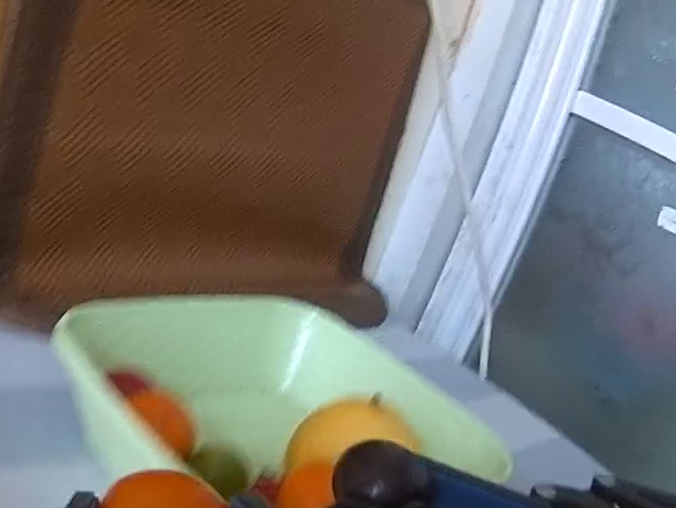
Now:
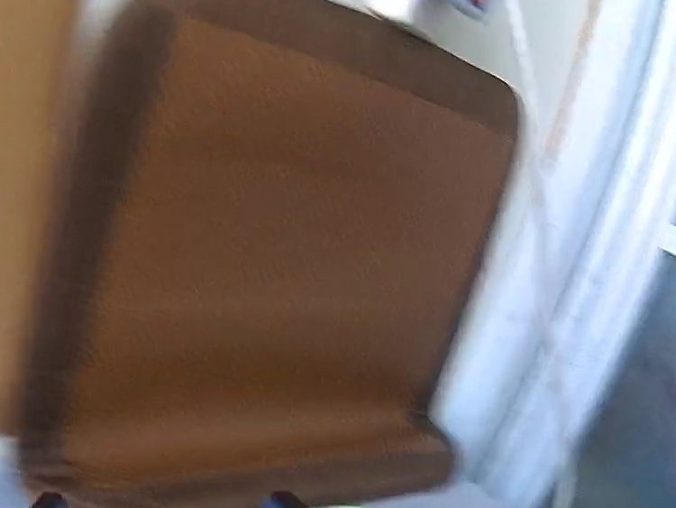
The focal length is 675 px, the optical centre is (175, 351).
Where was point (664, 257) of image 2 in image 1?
[574, 120]
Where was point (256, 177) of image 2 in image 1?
[184, 27]
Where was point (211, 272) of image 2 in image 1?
[146, 112]
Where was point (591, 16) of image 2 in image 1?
out of view
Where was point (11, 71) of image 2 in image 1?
out of view
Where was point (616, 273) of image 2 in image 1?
[528, 135]
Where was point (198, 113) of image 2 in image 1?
out of view
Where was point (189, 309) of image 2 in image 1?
[128, 145]
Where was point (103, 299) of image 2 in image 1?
[51, 132]
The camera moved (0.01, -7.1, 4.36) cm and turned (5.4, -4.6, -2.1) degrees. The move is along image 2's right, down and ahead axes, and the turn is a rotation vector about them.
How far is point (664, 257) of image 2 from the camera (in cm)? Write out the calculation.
In image 1: (574, 120)
Lens distortion: too large to triangulate
Depth by eye ≈ 44.7 cm
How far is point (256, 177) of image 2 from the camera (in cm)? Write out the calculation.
In image 1: (184, 27)
Lens distortion: too large to triangulate
Depth by eye ≈ 37.0 cm
